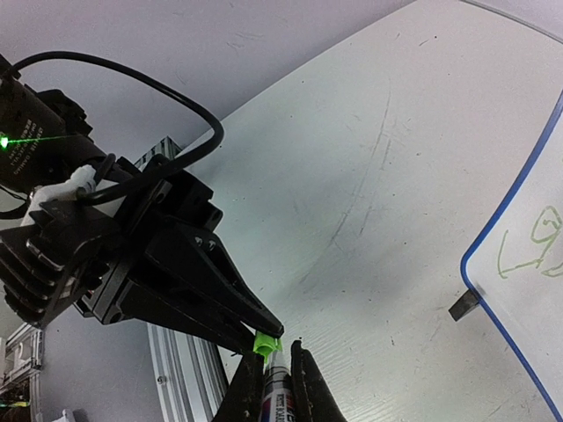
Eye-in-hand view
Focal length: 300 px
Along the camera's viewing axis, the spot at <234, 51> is 21 inches out.
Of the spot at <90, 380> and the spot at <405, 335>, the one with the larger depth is the spot at <90, 380>.
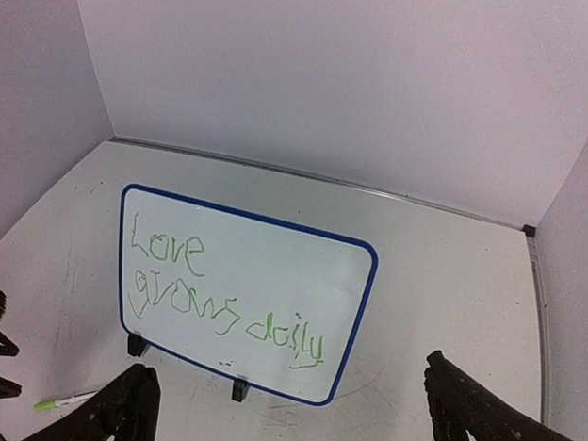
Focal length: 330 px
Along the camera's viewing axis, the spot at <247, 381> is 14 inches out.
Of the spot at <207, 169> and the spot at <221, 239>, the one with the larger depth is the spot at <207, 169>.
